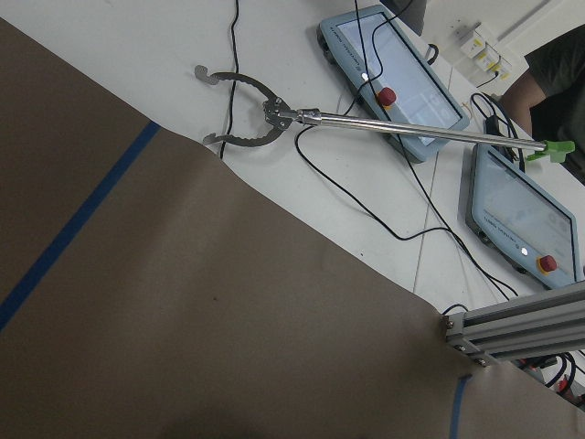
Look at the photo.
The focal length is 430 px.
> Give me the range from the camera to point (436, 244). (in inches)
around 27 inches
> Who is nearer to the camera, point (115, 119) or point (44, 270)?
point (44, 270)
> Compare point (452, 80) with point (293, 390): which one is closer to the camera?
point (293, 390)
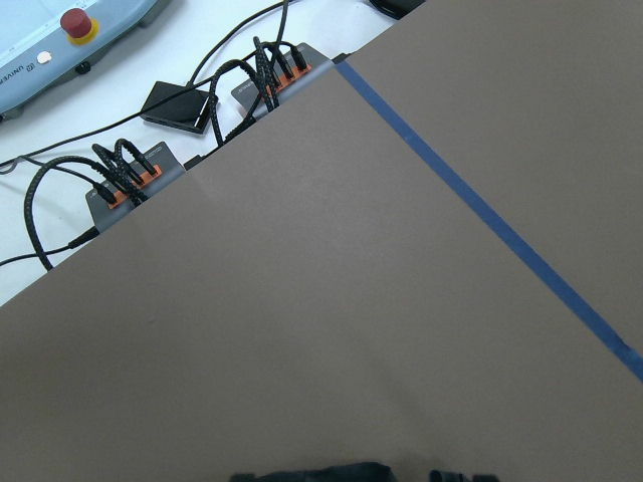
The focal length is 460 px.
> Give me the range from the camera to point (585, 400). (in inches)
around 10 inches
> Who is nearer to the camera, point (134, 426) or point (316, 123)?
point (134, 426)
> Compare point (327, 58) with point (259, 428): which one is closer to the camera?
point (259, 428)
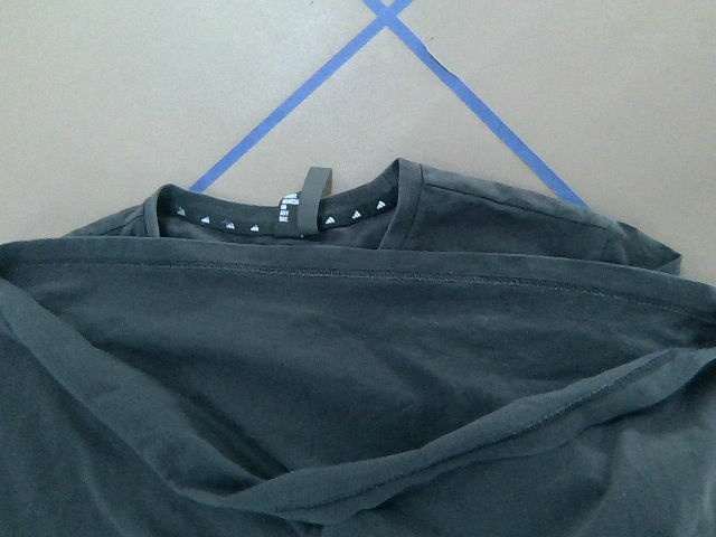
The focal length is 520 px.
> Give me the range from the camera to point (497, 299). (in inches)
around 14 inches
